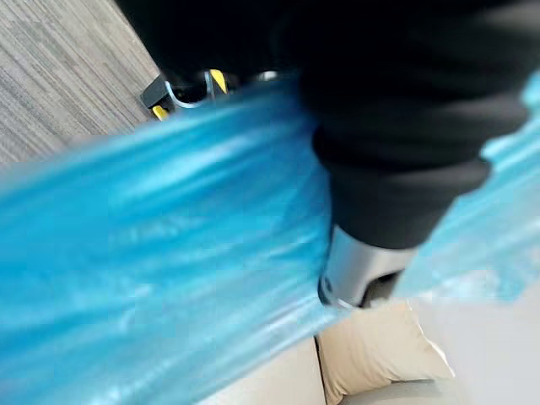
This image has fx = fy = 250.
### in the picture how much farther away the surface at (36, 125) is than the surface at (226, 94)
No need to be exact.
About 657 millimetres further away.

### The surface at (302, 175) — depth? No need to be exact.
I'd estimate 83 millimetres.

### Give me the range from the camera to the surface at (207, 128). No need to be exact.
71 millimetres.

### What is the true 3D distance from the surface at (207, 128) to the surface at (36, 125)? No need to be exact.
My estimate is 966 millimetres.

### I want to know how far the surface at (261, 126) is from the camera. No need to be exact.
75 millimetres or so.

